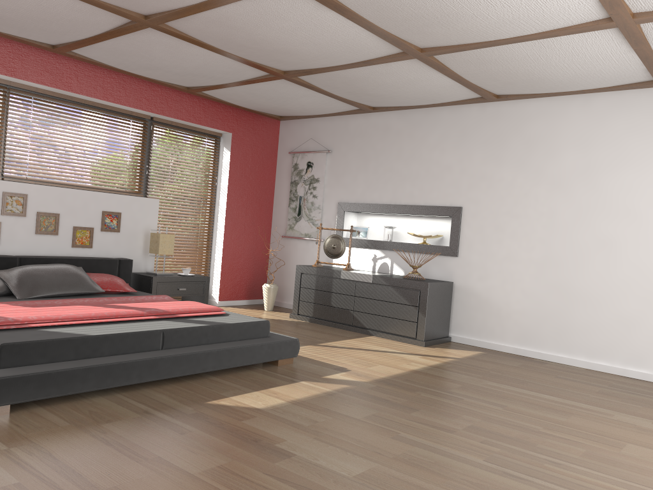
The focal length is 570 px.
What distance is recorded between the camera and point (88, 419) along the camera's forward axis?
2.68m

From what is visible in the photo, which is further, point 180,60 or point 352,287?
point 352,287

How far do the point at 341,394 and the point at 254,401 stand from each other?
1.89 ft

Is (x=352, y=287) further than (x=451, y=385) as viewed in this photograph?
Yes

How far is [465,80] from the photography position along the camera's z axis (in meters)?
4.76

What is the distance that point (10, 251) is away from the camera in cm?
490

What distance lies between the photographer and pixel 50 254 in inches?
203

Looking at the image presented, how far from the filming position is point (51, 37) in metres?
4.55

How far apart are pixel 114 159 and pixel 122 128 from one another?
350 millimetres

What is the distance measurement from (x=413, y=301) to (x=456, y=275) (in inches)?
25.1

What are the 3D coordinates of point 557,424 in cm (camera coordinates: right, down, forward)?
(132, 103, 323)

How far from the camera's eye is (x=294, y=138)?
7.26 metres

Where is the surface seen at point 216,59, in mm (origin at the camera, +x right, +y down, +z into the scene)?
(-918, -1551, 4719)

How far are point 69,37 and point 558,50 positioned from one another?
3683mm

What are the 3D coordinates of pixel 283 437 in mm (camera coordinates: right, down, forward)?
(-203, 906, 2665)

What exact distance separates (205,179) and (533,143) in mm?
3718

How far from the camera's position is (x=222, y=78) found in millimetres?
5281

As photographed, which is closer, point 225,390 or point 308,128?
point 225,390

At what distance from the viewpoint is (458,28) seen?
3.55 metres

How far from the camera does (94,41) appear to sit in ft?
14.9

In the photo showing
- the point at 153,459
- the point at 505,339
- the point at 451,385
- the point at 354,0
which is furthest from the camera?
the point at 505,339

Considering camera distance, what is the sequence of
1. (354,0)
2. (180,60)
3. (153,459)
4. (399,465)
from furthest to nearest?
(180,60)
(354,0)
(399,465)
(153,459)

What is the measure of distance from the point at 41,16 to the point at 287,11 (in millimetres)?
1801
